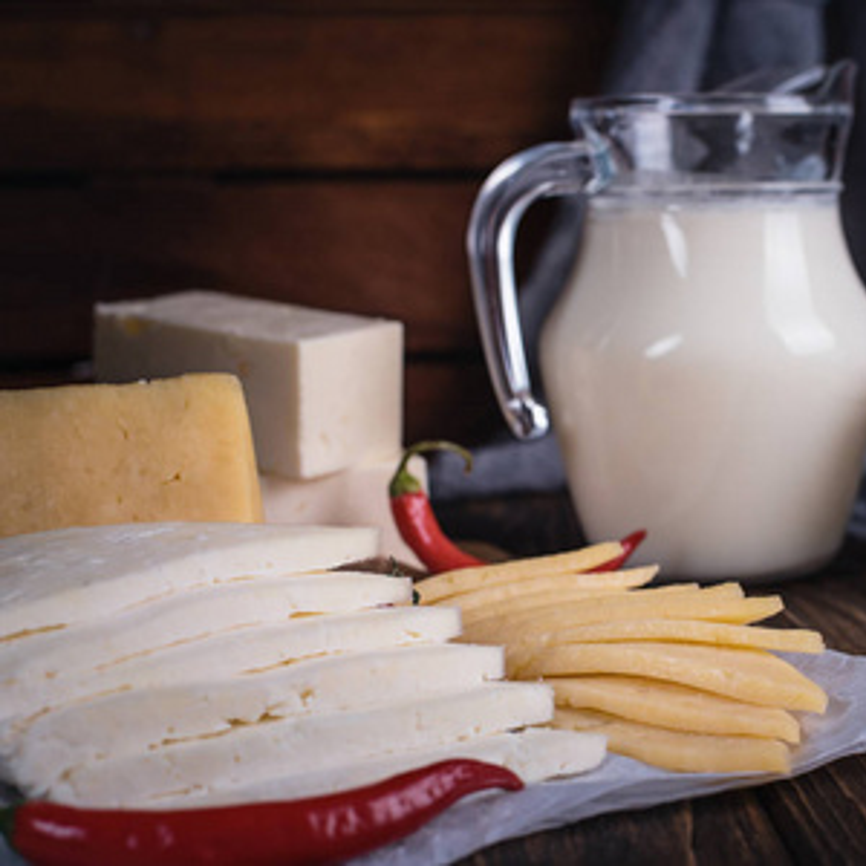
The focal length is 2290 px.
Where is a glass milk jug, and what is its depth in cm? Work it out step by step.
Pixel: (694, 324)
Opposite edges: (665, 99), (734, 578)
Size in the image = sqrt((734 - 665)^2 + (578 - 99)^2) = 484 px
Actual size ≈ 16.5 cm
Depth = focal length * actual size / size in the image = 2290 * 16.5 / 484 = 78.1 cm
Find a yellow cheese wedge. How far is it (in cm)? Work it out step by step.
Pixel: (685, 671)
Opposite edges: (509, 659), (821, 688)
Size in the image = sqrt((821 - 509)^2 + (688 - 659)^2) = 313 px
Actual size ≈ 8.5 cm
Depth = focal length * actual size / size in the image = 2290 * 8.5 / 313 = 62.2 cm
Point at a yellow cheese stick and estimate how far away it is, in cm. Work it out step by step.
Pixel: (674, 636)
Opposite edges: (509, 642), (821, 636)
Size in the image = sqrt((821 - 509)^2 + (642 - 636)^2) = 312 px
Actual size ≈ 8.8 cm
Depth = focal length * actual size / size in the image = 2290 * 8.8 / 312 = 64.6 cm
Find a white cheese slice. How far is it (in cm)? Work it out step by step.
Pixel: (298, 746)
Opposite edges: (44, 792), (552, 700)
Size in the image = sqrt((552 - 44)^2 + (792 - 700)^2) = 516 px
Actual size ≈ 13.0 cm
Depth = focal length * actual size / size in the image = 2290 * 13.0 / 516 = 57.7 cm
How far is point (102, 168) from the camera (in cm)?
97.8
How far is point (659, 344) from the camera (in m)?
0.771
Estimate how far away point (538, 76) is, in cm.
100.0
